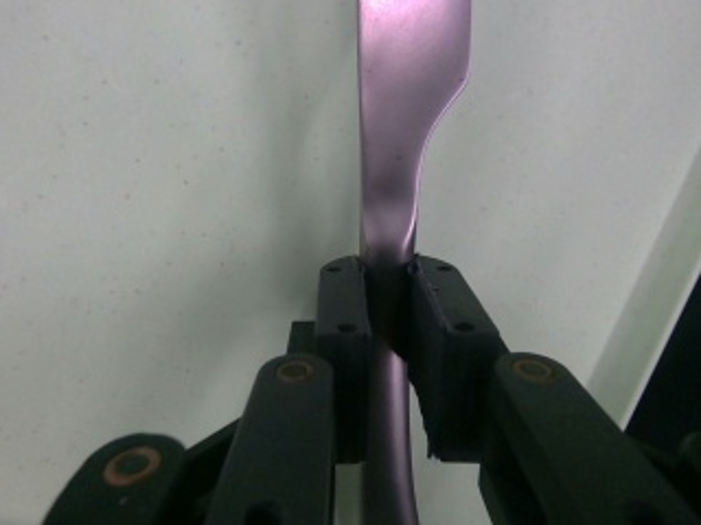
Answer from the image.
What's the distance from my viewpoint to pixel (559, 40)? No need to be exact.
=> About 14 centimeters.
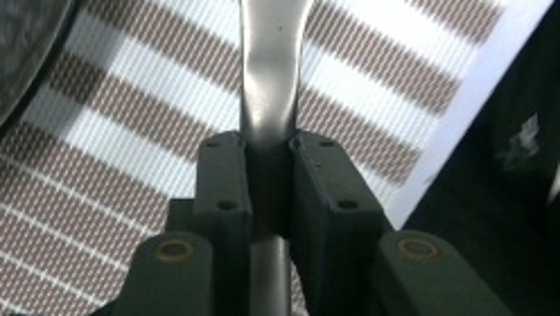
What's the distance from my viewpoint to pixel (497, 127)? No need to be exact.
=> About 24 centimeters.
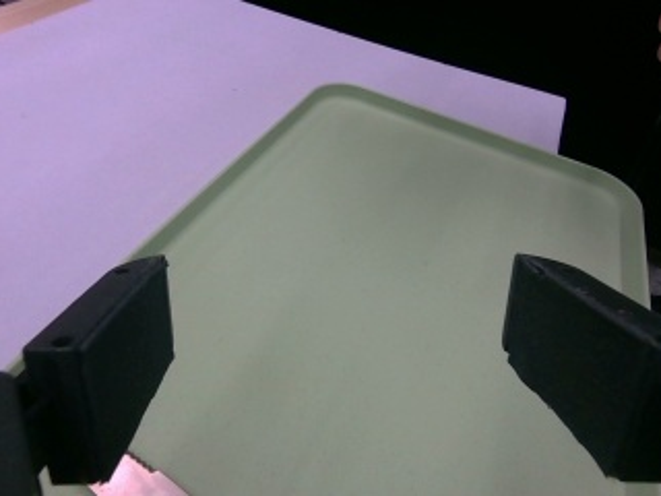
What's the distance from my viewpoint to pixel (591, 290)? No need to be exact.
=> About 8 centimeters.
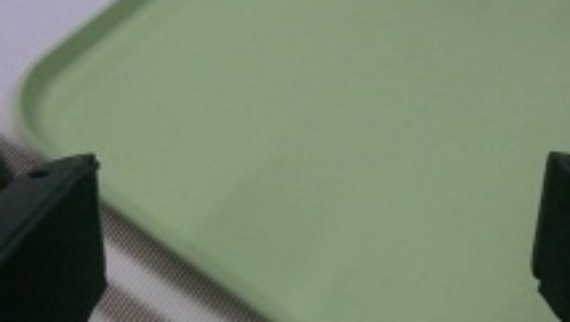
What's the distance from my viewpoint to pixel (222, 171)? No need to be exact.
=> About 24 centimeters.
